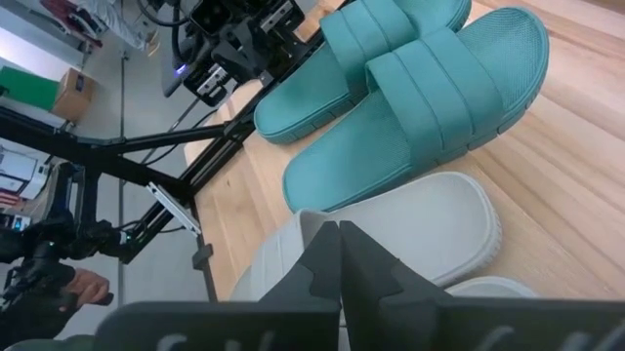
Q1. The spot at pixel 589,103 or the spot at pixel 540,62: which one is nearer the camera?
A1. Pretty sure it's the spot at pixel 540,62.

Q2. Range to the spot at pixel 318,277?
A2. Its depth is about 6.7 centimetres.

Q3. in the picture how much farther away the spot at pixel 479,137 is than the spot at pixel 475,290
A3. 4.4 centimetres more distance.

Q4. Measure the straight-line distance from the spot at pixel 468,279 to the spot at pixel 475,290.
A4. Looks like 0.9 centimetres.

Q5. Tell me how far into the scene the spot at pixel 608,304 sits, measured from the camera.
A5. Around 3.7 centimetres.

